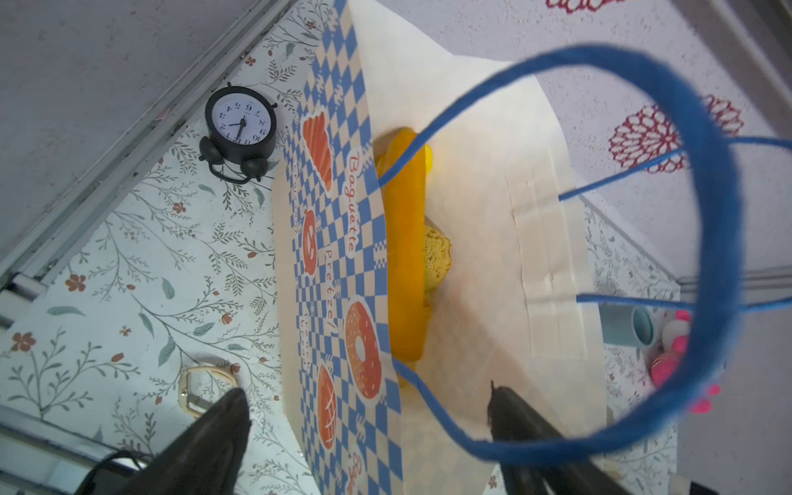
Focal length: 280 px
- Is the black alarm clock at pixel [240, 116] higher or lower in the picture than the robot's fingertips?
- Higher
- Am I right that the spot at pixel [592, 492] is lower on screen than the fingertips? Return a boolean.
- True
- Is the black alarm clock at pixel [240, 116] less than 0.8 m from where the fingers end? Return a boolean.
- True
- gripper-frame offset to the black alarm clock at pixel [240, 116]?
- Left: 0.169 m; up: 0.067 m; forward: 0.343 m
